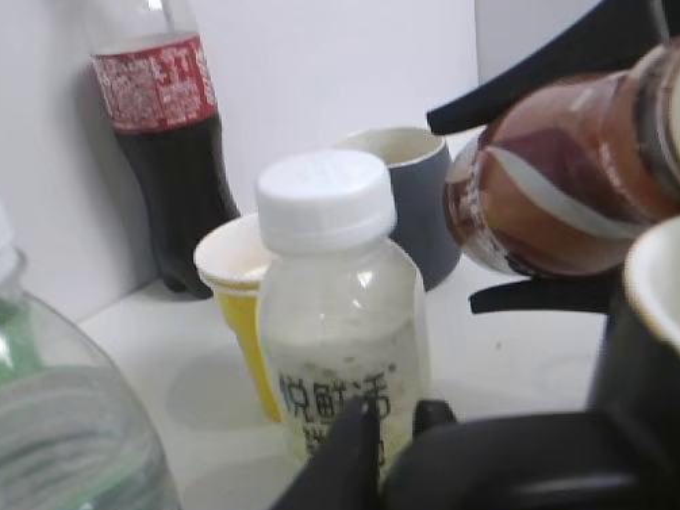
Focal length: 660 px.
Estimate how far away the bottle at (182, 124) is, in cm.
38.1
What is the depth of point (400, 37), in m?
0.666
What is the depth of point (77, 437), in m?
0.142
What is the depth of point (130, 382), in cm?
35.8
